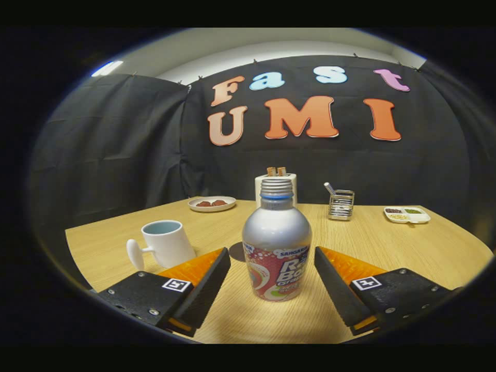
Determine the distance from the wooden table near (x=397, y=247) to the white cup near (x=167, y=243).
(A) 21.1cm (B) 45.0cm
(B) 45.0cm
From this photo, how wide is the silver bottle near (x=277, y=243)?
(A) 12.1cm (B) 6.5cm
(B) 6.5cm
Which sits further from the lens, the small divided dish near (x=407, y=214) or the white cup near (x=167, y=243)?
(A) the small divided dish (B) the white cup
(A) the small divided dish
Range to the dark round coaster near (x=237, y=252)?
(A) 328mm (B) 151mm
(A) 328mm
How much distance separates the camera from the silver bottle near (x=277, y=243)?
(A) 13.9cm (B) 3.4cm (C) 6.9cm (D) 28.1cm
(A) 13.9cm
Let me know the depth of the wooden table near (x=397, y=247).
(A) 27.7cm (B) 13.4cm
(A) 27.7cm
